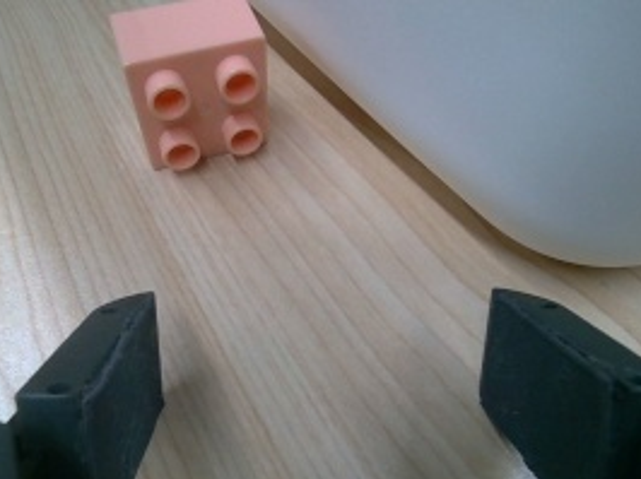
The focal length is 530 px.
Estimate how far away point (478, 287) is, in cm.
11.9
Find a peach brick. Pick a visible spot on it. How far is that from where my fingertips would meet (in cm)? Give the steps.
Where the fingertips would meet: at (320, 319), depth ≈ 11.2 cm
Peach brick: at (193, 80), depth ≈ 11.9 cm
Forward = object depth − fingertip depth = 11.9 − 11.2 = 0.7 cm
Right of the fingertips ≈ -2.8 cm
Down from the fingertips ≈ -5.4 cm
Distance = √(forward² + right² + down²) = √(0.7² + (-2.8)² + (-5.4)²) = 6.1 cm
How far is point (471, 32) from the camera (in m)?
0.09
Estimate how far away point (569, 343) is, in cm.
6.9
